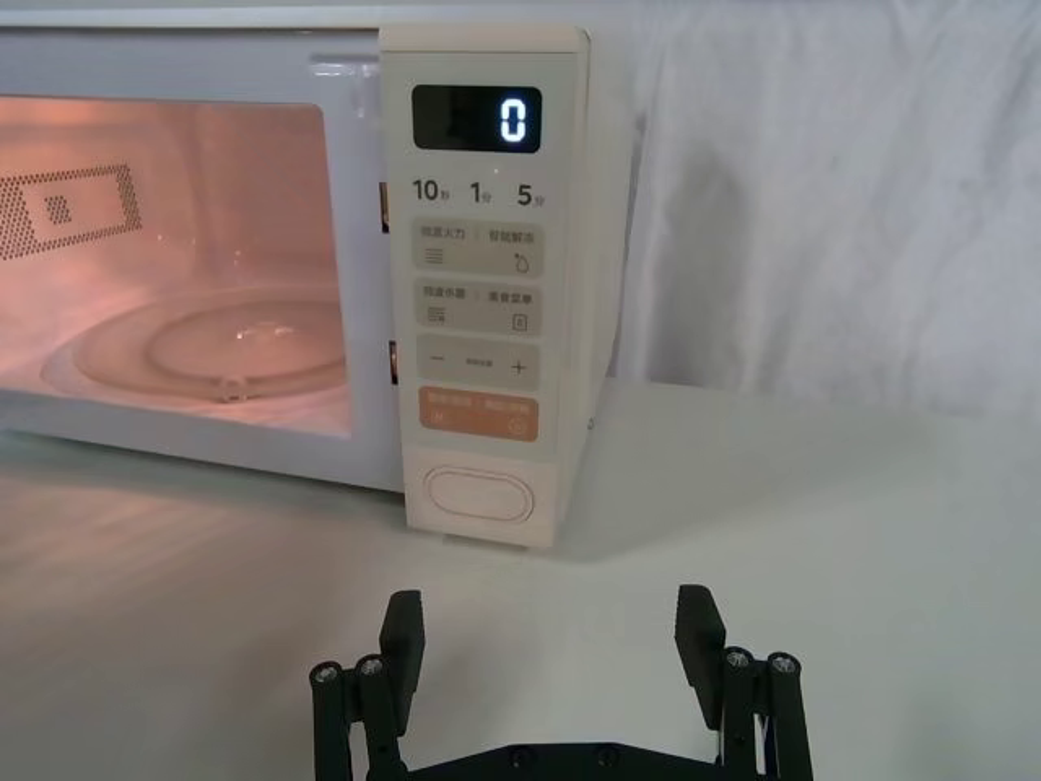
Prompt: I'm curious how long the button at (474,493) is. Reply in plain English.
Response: Measured end to end, the button at (474,493) is approximately 57 mm.

